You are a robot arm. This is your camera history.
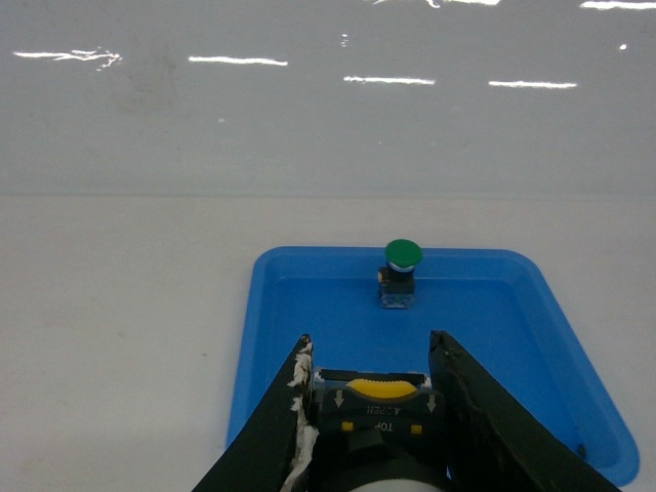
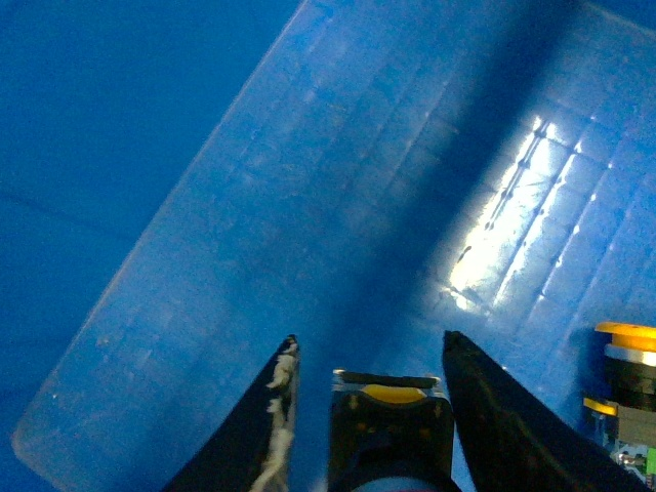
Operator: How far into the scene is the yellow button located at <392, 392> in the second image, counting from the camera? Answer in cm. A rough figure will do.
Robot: 10 cm
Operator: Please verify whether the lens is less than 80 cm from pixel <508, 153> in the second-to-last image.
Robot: yes
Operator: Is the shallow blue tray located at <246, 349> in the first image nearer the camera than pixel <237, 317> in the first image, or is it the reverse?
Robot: the shallow blue tray located at <246, 349> in the first image
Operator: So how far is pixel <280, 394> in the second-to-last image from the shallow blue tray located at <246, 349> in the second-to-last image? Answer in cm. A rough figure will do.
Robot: 32 cm
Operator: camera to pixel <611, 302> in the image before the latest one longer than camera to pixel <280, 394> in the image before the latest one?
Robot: yes
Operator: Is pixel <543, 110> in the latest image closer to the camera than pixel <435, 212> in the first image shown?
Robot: yes
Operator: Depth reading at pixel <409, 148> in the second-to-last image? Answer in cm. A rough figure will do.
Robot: 61 cm
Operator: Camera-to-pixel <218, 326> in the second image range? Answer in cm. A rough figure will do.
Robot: 23 cm
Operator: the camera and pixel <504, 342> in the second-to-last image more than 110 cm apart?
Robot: no
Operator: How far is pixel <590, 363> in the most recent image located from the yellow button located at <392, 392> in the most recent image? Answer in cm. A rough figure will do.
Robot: 17 cm
